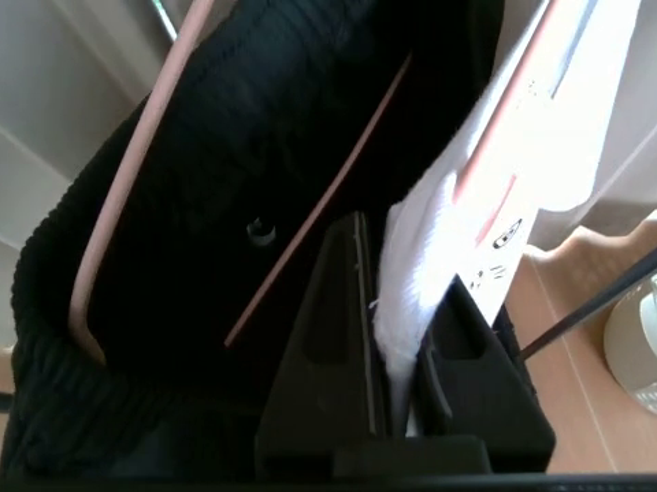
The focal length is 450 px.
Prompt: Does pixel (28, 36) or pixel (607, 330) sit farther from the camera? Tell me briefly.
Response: Looks like pixel (607, 330).

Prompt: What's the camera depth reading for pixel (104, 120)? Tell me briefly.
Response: Pixel (104, 120) sits about 50 cm away.

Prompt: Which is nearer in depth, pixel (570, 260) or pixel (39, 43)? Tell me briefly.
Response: That's pixel (39, 43).

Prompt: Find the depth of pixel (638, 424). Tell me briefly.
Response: 98 cm.

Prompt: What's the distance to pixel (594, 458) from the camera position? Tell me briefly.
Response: That's 96 cm.

